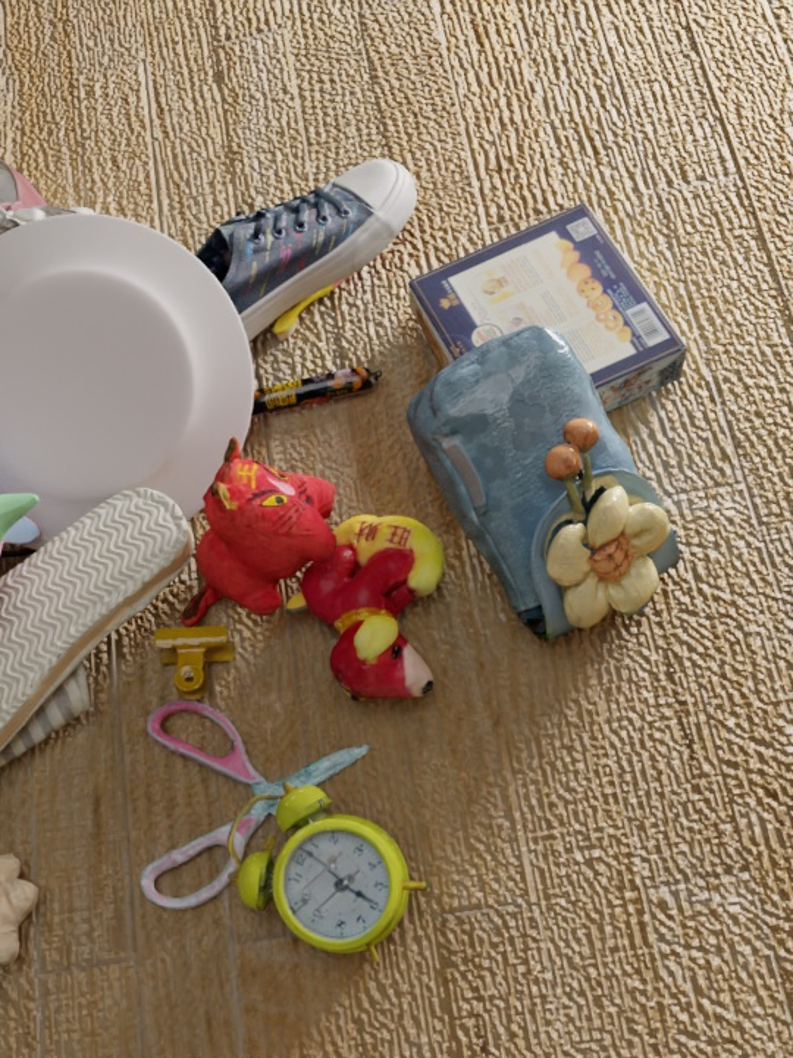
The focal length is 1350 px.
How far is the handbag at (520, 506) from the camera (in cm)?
84.4
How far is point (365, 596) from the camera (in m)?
0.85
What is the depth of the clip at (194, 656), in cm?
90.7
